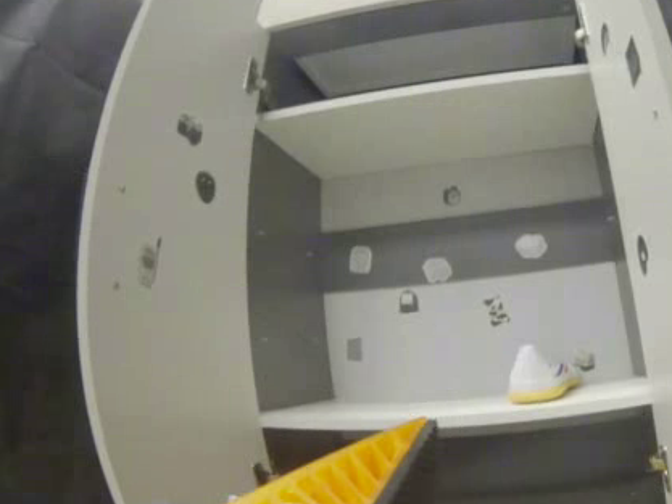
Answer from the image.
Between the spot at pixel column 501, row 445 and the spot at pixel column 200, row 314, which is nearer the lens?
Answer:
the spot at pixel column 200, row 314
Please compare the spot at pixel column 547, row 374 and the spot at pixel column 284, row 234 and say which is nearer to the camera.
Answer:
the spot at pixel column 547, row 374
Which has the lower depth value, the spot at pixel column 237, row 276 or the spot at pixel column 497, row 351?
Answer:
the spot at pixel column 237, row 276
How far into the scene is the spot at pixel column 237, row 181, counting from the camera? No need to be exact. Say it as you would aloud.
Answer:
six hundred sixty-five millimetres
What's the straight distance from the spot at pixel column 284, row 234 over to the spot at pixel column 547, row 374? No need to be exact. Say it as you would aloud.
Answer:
four hundred fifty-eight millimetres
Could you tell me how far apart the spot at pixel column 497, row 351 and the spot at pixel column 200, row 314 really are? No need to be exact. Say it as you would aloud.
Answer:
four hundred ninety-one millimetres
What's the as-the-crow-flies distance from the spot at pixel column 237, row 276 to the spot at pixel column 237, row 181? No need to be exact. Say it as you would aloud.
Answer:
one hundred thirty-five millimetres
